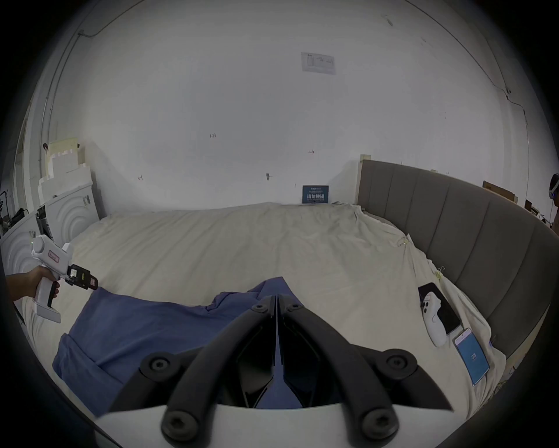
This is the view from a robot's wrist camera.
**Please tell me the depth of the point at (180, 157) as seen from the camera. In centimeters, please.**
90.9 centimeters.

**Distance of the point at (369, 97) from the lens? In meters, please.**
0.794 meters.

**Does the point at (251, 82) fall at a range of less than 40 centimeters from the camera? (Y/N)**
N.

